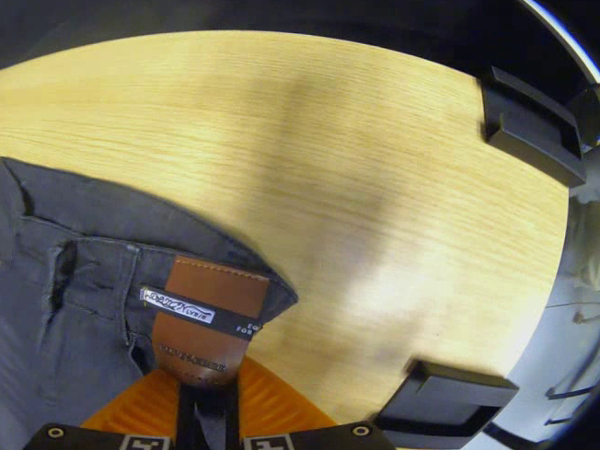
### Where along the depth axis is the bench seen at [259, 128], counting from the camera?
6.2 inches

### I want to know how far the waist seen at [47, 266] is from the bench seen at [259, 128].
6.7 inches

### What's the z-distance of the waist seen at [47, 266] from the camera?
5.4 inches

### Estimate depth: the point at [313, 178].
6.0 inches

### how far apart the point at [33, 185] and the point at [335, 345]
9.9 inches

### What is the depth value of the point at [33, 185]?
6.2 inches

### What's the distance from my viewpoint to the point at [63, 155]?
6.5 inches

